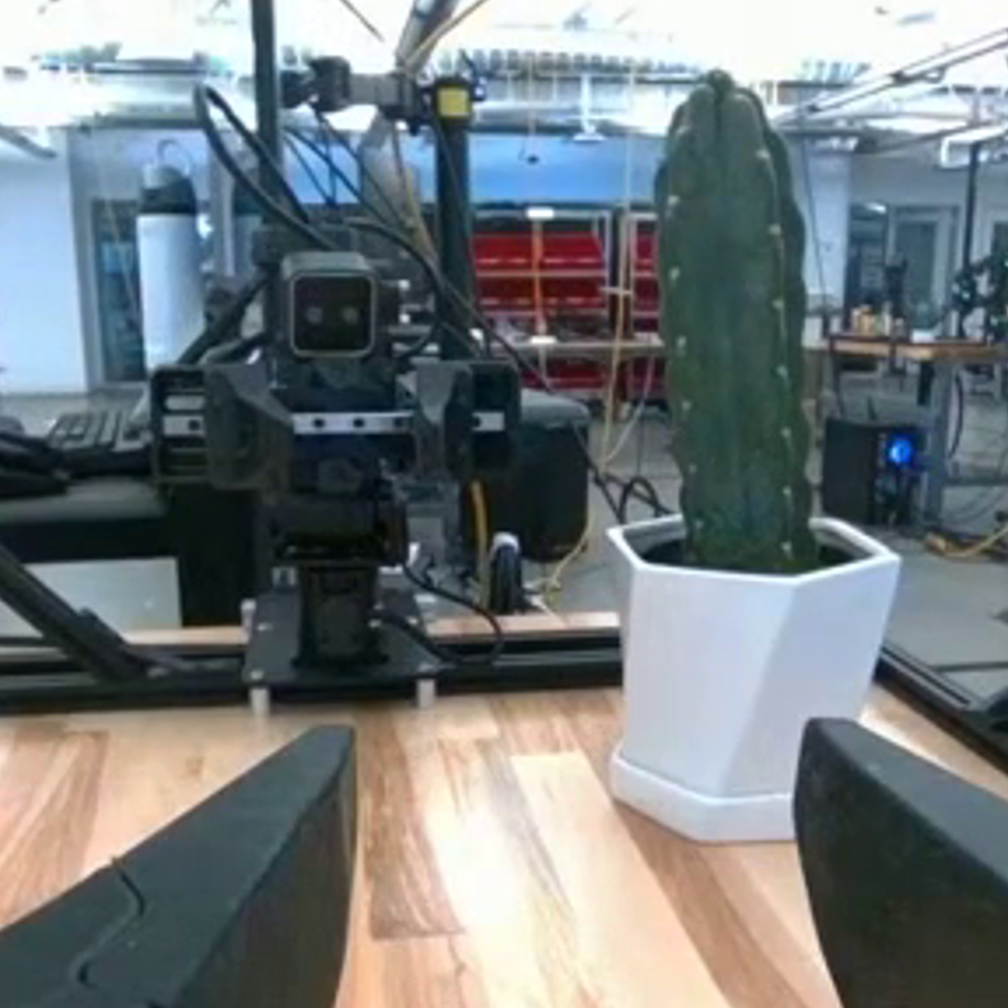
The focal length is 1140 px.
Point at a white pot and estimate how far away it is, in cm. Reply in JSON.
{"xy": [754, 645], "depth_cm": 56.1}
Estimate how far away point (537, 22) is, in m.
4.26
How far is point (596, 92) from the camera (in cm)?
440.1
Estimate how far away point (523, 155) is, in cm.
442.0
